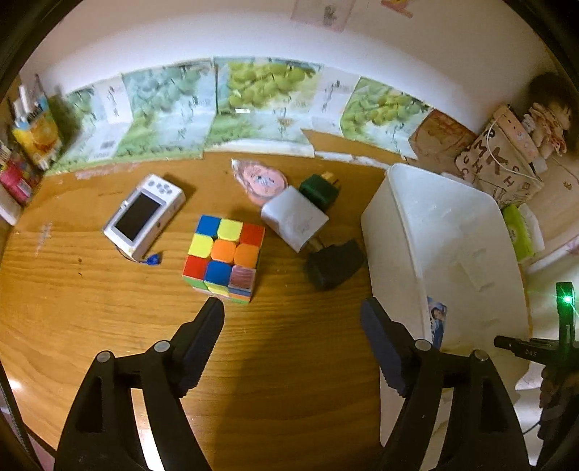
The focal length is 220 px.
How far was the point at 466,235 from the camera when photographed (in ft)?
0.970

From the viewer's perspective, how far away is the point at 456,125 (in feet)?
1.037

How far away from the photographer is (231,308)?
0.197m

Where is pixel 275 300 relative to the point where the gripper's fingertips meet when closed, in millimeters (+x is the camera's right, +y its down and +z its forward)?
(-14, 22, 78)

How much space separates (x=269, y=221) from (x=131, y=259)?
14.9cm

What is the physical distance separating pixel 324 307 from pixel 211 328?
0.476 feet

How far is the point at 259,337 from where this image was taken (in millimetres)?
191

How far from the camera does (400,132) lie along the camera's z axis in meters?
0.359

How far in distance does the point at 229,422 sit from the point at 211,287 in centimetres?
13.3

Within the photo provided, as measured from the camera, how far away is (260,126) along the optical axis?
0.306m

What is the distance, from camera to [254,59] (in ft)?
0.756

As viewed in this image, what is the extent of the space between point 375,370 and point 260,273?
0.161 m

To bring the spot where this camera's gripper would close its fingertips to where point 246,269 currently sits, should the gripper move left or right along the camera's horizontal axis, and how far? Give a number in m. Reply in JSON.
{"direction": "left", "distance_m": 0.031}

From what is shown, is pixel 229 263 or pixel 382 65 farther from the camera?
pixel 382 65

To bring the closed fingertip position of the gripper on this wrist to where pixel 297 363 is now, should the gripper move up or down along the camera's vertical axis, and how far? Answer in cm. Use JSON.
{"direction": "down", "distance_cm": 8.0}

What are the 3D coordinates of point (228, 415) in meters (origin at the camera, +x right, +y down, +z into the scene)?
(-0.056, 0.160, 0.154)

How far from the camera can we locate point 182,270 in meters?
0.202

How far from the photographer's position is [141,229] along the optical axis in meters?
0.185

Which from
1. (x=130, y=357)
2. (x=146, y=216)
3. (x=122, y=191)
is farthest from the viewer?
(x=122, y=191)

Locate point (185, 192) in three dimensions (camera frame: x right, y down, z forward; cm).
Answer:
(-12.3, -5.8, 23.8)

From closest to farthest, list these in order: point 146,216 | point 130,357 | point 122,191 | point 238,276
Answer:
point 130,357 < point 238,276 < point 146,216 < point 122,191

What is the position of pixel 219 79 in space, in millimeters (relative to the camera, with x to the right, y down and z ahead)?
(-104, -238, 251)

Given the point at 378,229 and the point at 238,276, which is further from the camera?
the point at 378,229

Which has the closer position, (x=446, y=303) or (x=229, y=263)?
(x=229, y=263)

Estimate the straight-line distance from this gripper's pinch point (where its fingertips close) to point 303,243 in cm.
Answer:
8.9

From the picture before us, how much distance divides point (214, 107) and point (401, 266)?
0.344 meters

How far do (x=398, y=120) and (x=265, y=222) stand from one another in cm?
31.8
